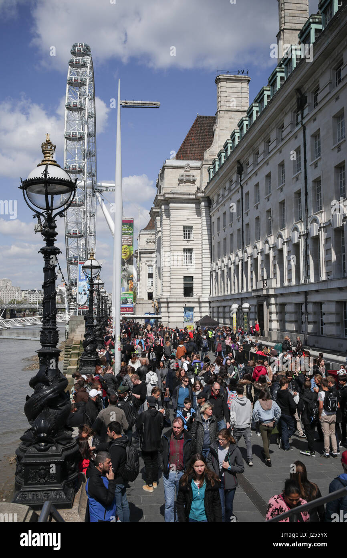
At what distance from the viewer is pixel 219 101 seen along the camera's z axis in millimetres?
56406

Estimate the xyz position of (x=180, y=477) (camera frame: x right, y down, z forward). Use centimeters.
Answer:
(9, 268, 599)

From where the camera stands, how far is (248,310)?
36.6 m

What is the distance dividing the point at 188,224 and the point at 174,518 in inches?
2057

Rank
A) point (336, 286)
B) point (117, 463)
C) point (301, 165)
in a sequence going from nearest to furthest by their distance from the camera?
1. point (117, 463)
2. point (336, 286)
3. point (301, 165)

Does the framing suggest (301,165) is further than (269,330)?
No

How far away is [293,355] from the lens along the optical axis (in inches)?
677

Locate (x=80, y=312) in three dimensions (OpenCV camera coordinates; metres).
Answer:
(-12.03, 4.37, 57.16)

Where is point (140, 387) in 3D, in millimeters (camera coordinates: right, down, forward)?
(-754, 2472, 10094)

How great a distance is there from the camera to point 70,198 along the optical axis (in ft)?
22.0

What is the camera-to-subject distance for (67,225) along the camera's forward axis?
245 feet

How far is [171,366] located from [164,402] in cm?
255

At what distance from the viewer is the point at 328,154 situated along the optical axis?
22781mm

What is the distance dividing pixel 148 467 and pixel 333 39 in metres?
22.2

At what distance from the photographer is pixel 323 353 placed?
2067 centimetres

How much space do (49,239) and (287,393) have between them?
633cm

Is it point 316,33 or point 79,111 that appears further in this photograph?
point 79,111

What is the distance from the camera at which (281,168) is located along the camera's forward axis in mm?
30672

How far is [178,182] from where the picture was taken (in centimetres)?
5853

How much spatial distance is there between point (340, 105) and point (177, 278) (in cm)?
3580

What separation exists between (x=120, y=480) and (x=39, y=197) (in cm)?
407

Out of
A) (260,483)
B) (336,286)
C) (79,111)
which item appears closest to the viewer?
(260,483)

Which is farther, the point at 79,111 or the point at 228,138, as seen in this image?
the point at 79,111
